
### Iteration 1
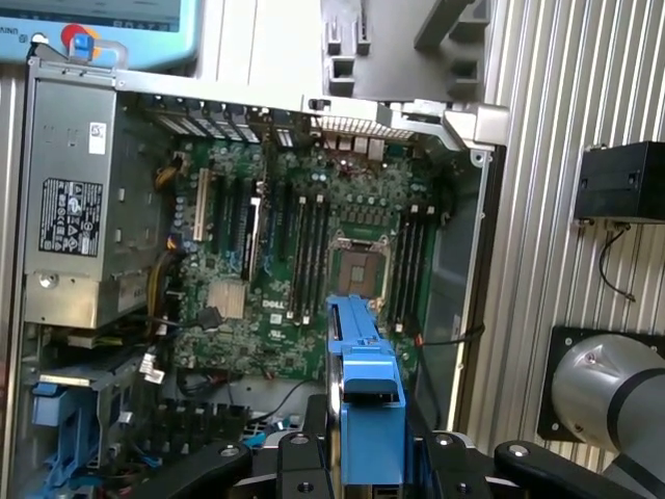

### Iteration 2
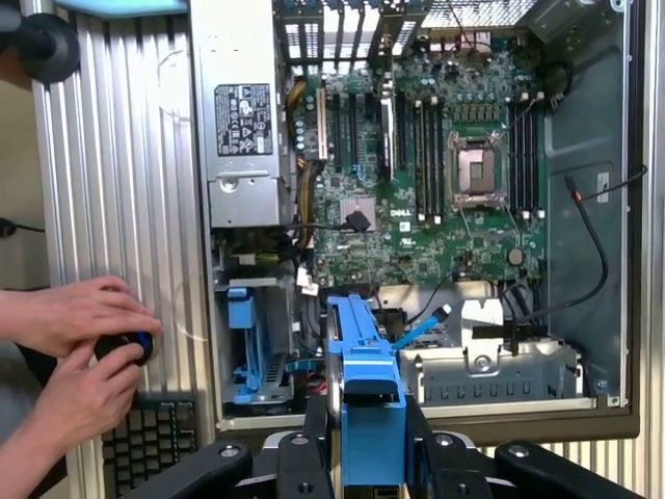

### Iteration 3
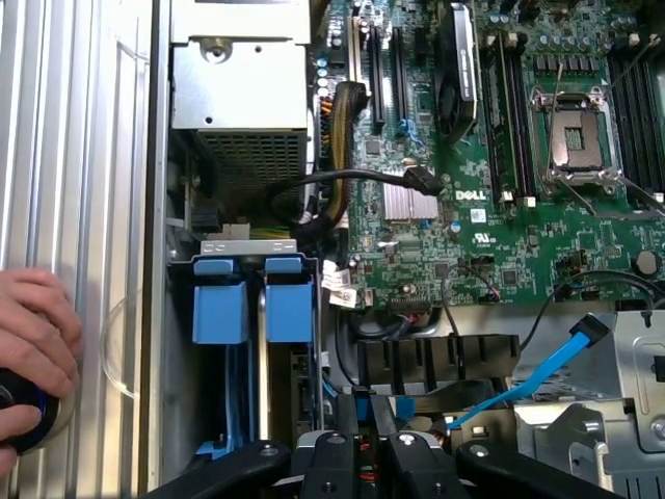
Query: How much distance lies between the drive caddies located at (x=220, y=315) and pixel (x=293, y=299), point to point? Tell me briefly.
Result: Just about 3 cm.
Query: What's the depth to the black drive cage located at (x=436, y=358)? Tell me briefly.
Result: Maybe 25 cm.
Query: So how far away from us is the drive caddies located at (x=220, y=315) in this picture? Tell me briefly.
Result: Approximately 19 cm.
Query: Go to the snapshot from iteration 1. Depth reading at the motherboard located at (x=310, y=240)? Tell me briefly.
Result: The motherboard located at (x=310, y=240) sits about 51 cm away.
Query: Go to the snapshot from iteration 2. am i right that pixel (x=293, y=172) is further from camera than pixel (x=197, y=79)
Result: Yes.
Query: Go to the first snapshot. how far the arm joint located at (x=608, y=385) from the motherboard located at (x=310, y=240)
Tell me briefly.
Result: The distance is about 40 cm.
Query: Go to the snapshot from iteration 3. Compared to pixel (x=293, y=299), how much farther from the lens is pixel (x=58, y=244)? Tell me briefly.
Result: It's 15 cm farther away.
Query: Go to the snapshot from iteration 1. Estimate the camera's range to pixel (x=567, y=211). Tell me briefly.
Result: Approximately 54 cm.
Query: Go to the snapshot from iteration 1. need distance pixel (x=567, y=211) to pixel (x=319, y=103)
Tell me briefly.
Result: About 38 cm, straight-line.
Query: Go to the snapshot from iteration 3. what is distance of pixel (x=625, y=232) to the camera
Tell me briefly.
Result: I'd estimate 36 cm.
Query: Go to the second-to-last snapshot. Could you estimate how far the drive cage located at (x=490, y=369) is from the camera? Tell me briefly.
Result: Maybe 46 cm.
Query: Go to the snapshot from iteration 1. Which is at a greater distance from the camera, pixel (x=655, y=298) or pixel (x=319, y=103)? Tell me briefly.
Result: Pixel (x=655, y=298), by depth.
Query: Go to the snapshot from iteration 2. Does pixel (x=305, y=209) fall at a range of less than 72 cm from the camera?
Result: Yes.
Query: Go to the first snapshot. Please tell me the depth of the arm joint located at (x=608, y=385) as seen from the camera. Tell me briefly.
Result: 48 cm from the camera.
